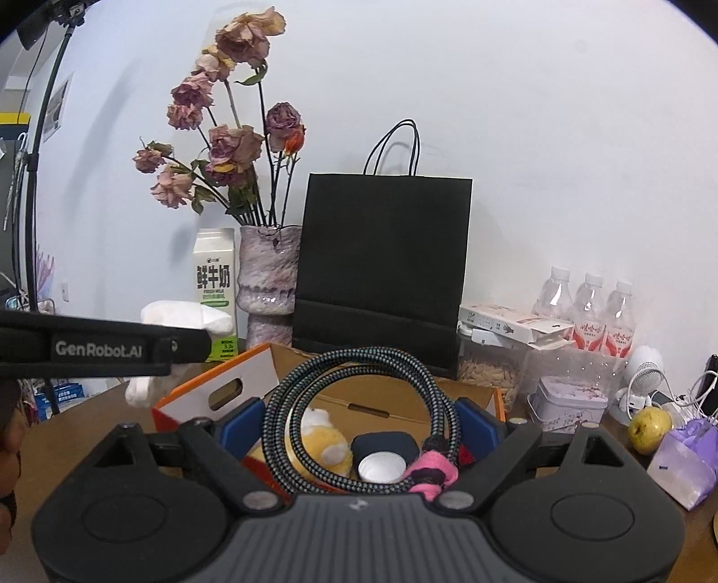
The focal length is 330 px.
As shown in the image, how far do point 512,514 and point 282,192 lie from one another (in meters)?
0.66

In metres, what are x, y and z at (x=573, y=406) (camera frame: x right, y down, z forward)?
(0.298, 0.115, 0.388)

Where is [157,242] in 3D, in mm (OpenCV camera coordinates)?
(-565, -225, 785)

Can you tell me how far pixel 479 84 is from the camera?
446 millimetres

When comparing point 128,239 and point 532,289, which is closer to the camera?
point 532,289

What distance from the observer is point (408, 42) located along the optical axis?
1.509 ft

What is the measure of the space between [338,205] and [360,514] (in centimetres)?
47.7

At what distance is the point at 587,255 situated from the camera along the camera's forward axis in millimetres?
457

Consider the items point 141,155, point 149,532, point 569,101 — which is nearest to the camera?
point 149,532

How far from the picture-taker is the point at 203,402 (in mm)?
350

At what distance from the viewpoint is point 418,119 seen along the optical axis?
50.2 centimetres

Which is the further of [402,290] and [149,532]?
[402,290]

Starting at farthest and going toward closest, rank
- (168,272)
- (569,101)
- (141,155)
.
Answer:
1. (168,272)
2. (141,155)
3. (569,101)

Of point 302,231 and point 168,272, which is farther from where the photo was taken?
point 168,272

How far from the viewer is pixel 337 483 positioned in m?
0.12

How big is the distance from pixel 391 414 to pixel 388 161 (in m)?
0.42

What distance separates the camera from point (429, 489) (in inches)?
4.05

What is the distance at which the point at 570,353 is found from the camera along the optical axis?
45.7 centimetres

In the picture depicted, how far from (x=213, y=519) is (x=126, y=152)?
1.18 metres

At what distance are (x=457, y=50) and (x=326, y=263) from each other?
0.47 meters

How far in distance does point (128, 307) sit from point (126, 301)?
23mm

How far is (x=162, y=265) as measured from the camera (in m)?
0.79

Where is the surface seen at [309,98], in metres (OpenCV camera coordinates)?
(-0.102, -0.451, 0.553)
